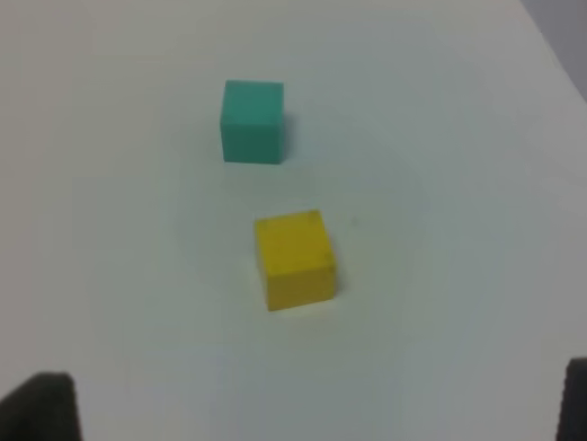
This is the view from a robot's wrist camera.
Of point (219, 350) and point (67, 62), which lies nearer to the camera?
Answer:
point (219, 350)
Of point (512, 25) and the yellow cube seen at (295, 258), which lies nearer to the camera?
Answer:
the yellow cube seen at (295, 258)
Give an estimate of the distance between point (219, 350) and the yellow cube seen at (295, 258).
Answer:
about 0.070 metres
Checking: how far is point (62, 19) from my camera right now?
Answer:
about 0.600 metres
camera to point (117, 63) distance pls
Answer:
about 0.565 metres
